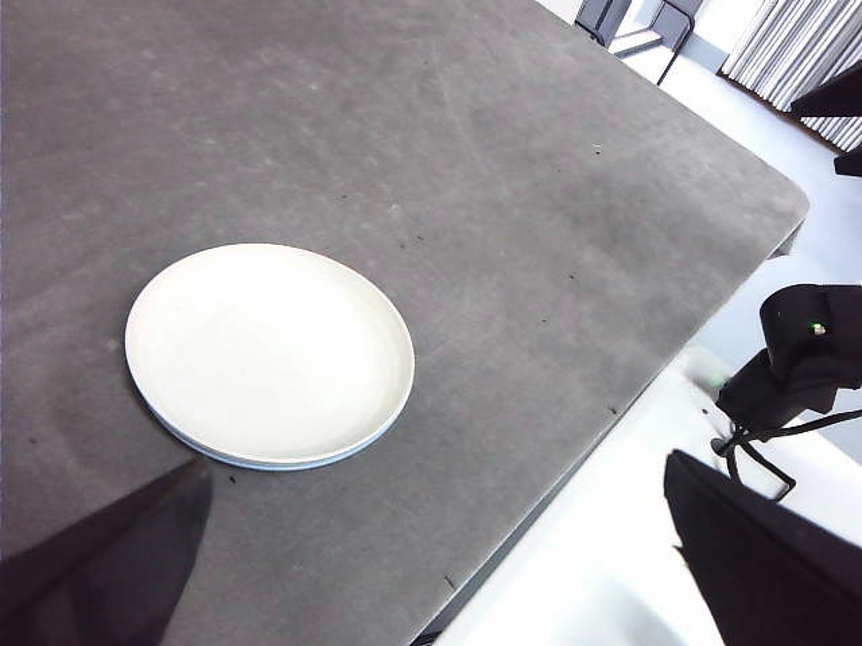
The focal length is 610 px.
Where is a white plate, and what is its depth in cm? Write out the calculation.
Position in the image: (268, 353)
Opposite edges: (125, 357), (414, 357)
Span in pixels = 414 - 125 = 289 px
Real span ≈ 21.0 cm
Distance from the camera = focal length × real span / span in pixels = 610 × 21.0 / 289 = 44.3 cm
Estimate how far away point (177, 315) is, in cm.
46.5
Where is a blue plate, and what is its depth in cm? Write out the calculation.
Position in the image: (290, 463)
Opposite edges: (125, 357), (414, 357)
Span in pixels = 414 - 125 = 289 px
Real span ≈ 21.0 cm
Distance from the camera = focal length × real span / span in pixels = 610 × 21.0 / 289 = 44.3 cm
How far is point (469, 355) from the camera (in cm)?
53.5
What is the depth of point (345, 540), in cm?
40.6
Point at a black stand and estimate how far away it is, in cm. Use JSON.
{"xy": [795, 355], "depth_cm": 49.1}
